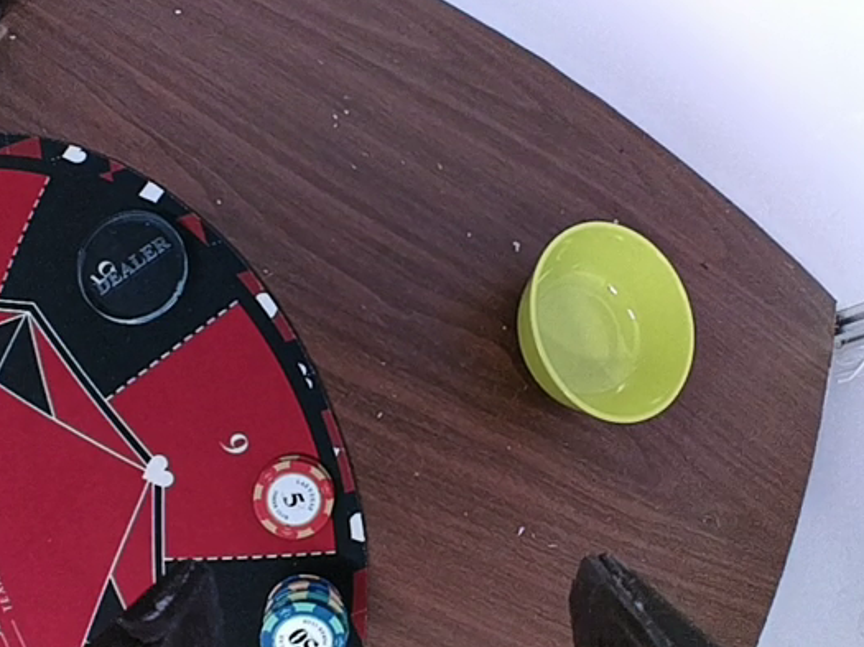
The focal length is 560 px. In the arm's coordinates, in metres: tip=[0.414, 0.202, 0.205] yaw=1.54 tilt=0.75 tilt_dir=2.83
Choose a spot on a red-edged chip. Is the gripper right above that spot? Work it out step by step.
Red-edged chip: at (293, 494)
Spot straight below the gripper: (304, 512)
Error right in the picture: about -0.005 m
Error up in the picture: about 0.009 m
Picture right, in the arm's axes = (cos(yaw), sin(yaw)) = (cos(1.54), sin(1.54)) = (0.031, 1.000)
Picture up, in the arm's axes = (-sin(yaw), cos(yaw)) = (-1.000, 0.031)
Move = error right * picture right + error up * picture up = -0.005 * (0.031, 1.000) + 0.009 * (-1.000, 0.031) = (-0.009, -0.005) m
Goal = tip + move = (0.414, 0.202) + (-0.009, -0.005) = (0.405, 0.197) m
Distance to move = sqrt((-0.009)^2 + (-0.005)^2) = 0.010 m
Lined up (within 0.02 m)? 0.010 < 0.02, so yes
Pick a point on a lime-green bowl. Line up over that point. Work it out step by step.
Lime-green bowl: at (604, 308)
Spot straight below the gripper: (304, 512)
Error right in the picture: about 0.183 m
Error up in the picture: about 0.113 m
Picture right, in the arm's axes = (cos(yaw), sin(yaw)) = (cos(1.54), sin(1.54)) = (0.031, 1.000)
Picture up, in the arm's axes = (-sin(yaw), cos(yaw)) = (-1.000, 0.031)
Move = error right * picture right + error up * picture up = 0.183 * (0.031, 1.000) + 0.113 * (-1.000, 0.031) = (-0.107, 0.187) m
Goal = tip + move = (0.414, 0.202) + (-0.107, 0.187) = (0.307, 0.389) m
Distance to move = sqrt((-0.107)^2 + 0.187^2) = 0.215 m
Already lined up (within 0.02 m)? 0.215 >= 0.02, so no
